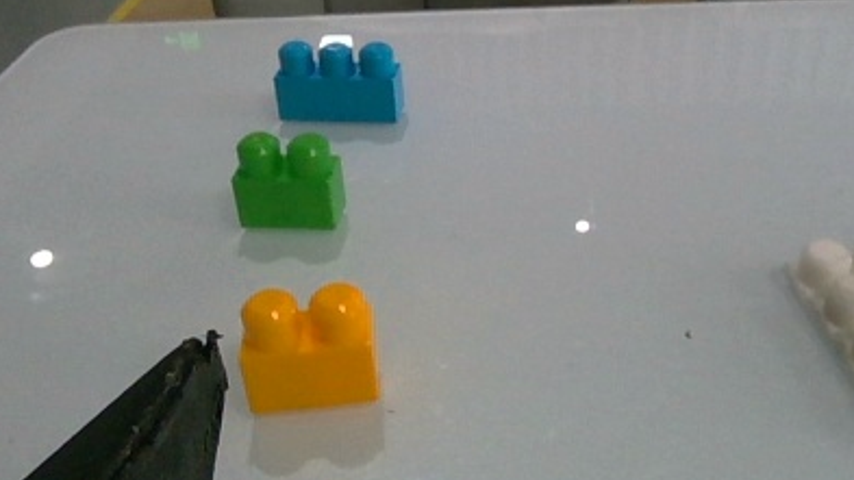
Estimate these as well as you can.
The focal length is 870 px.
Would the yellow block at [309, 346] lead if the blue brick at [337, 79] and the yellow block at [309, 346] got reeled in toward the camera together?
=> Yes.
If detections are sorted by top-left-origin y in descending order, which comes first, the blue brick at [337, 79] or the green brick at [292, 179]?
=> The green brick.
